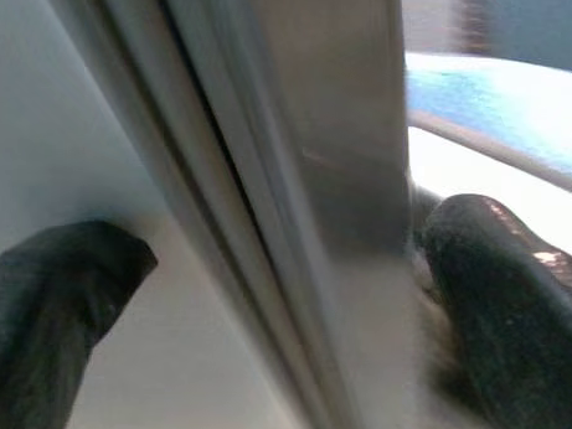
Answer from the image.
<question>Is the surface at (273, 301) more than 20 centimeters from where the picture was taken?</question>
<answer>no</answer>
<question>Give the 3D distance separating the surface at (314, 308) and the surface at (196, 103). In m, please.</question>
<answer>The vector from the surface at (314, 308) to the surface at (196, 103) has a length of 0.049 meters.</answer>
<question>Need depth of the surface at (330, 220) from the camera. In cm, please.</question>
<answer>The surface at (330, 220) has a depth from the camera of 8.9 centimeters.</answer>
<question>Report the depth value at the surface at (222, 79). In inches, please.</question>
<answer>Looking through the camera, the surface at (222, 79) is about 2.6 inches away.</answer>
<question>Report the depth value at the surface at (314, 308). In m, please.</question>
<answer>Seen from the camera, the surface at (314, 308) lies at a depth of 0.100 meters.</answer>
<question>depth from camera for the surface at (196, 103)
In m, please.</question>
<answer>In camera coordinates, the surface at (196, 103) has a depth of 0.070 meters.</answer>
